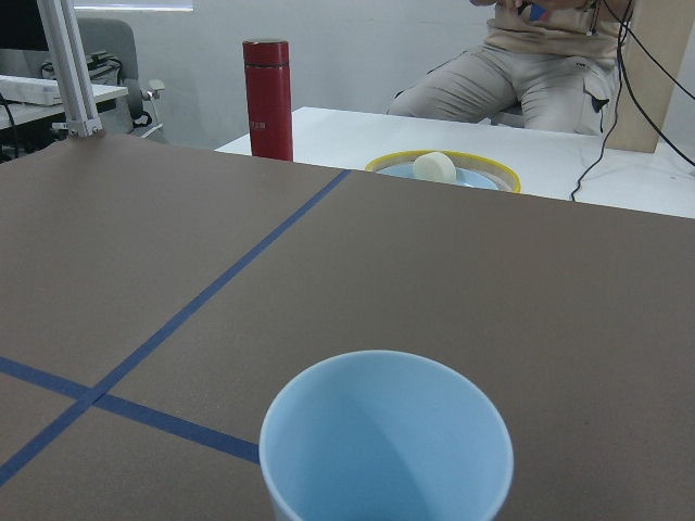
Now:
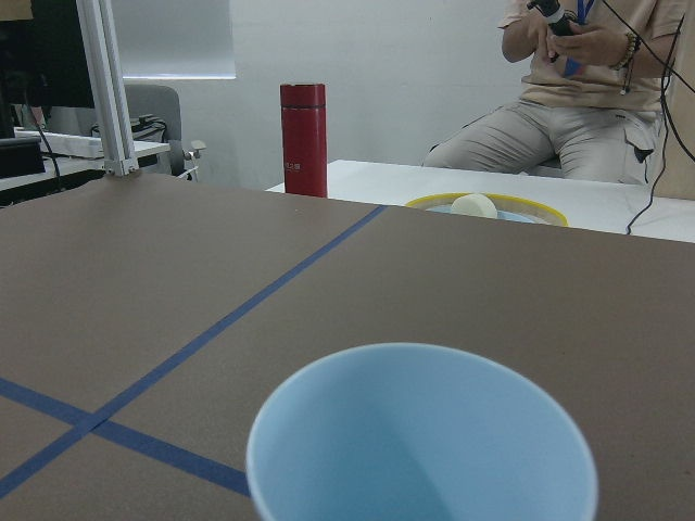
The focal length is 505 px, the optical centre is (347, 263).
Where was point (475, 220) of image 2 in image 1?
[432, 186]
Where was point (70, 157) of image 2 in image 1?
[23, 104]
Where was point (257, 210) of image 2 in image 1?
[225, 175]
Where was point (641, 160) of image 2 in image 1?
[597, 109]
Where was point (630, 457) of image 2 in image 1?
[543, 411]
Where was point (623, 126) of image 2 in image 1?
[582, 74]
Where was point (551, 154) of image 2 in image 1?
[513, 101]
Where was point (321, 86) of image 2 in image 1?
[285, 43]
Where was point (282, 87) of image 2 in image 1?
[245, 45]
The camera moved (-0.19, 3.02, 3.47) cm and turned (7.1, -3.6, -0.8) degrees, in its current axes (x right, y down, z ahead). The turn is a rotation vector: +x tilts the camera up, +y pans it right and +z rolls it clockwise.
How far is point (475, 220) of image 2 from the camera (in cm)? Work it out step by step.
Match in image 1: (432, 186)
Lens distortion: small
Corrected for the turn = (432, 186) rotated by (-7.1, 3.6, 0.8) degrees = (465, 250)
Disparity in y = 250 - 220 = 30 px
Pixels from centre = 250 - 263 = -13 px
Depth = (focal length · move down - pixels from centre · move ahead) / disparity = (505 · 3.02 - (-13) · 3.47) / 30 = (1525.1 - (-45.11)) / 30 = 1570.21 / 30 = 52.3 cm
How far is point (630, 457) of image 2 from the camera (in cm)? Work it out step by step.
Match in image 1: (543, 411)
Lens distortion: small
Corrected for the turn = (543, 411) rotated by (-7.1, 3.6, 0.8) degrees = (588, 490)
Disparity in x = 588 - 630 = -42 px
Pixels from centre = 588 - 347 = 241 px
Depth = (focal length · move right - pixels from centre · move ahead) / disparity = (505 · (-0.19) - 241 · 3.47) / (-42) = (-95.95 - 836.27) / (-42) = -932.22 / (-42) = 22.2 cm
